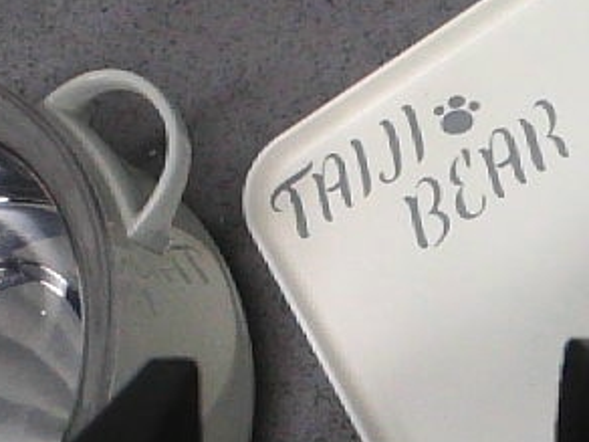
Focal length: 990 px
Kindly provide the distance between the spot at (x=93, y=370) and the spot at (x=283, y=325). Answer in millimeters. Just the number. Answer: 140
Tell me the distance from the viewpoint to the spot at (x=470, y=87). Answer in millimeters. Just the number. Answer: 452
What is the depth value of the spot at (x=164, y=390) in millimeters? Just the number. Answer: 106
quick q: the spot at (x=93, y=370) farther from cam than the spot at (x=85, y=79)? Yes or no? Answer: No.
